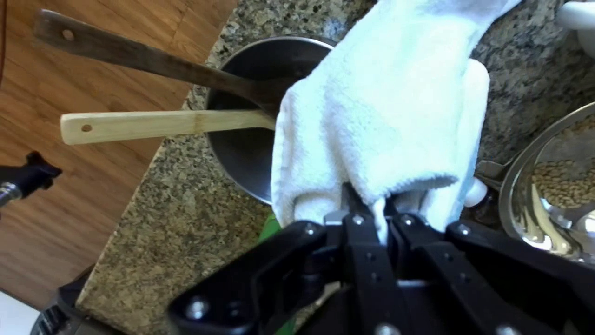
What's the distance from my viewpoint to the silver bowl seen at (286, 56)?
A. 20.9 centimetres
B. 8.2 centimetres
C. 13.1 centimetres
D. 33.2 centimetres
D

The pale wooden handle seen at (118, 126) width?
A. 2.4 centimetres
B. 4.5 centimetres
A

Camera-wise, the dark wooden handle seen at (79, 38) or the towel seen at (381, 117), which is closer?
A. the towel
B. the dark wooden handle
A

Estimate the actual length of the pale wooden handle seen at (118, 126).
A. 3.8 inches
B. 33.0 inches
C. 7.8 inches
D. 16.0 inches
C

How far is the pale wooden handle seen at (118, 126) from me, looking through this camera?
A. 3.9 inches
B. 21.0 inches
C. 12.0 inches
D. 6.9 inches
C

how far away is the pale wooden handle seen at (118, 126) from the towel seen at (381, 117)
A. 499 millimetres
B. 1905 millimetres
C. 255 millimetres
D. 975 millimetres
C

